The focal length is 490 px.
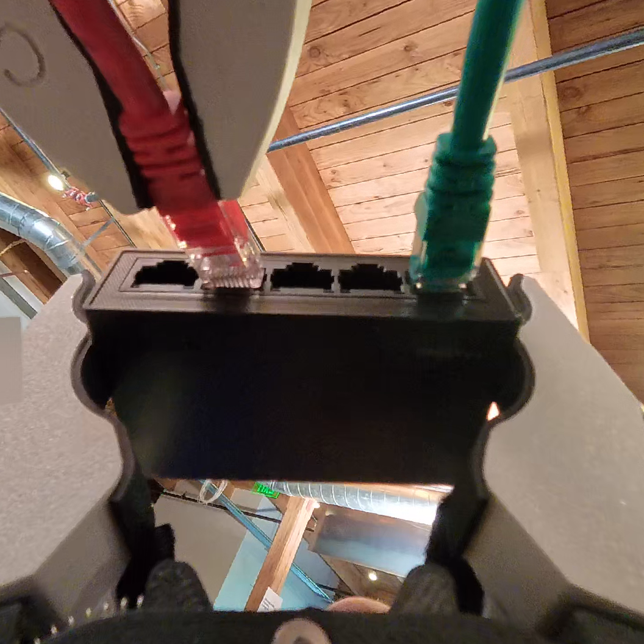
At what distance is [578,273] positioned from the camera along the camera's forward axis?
253.6 centimetres

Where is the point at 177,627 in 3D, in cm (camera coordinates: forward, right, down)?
(5.1, -1.5, 3.2)

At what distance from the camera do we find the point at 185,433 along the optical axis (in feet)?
0.379

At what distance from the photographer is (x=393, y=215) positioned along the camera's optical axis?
2.906 metres

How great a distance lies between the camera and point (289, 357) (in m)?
0.100

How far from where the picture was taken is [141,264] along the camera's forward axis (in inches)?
4.17

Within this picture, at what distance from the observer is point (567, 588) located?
6.1 cm

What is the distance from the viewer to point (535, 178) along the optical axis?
81.46 inches

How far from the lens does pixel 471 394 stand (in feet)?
0.354

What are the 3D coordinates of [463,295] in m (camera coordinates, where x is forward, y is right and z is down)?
(0.102, 0.028, -0.006)

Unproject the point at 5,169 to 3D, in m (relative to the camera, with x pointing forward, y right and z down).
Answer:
(3.634, -2.448, -1.172)

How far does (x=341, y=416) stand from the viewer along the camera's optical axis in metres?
0.112
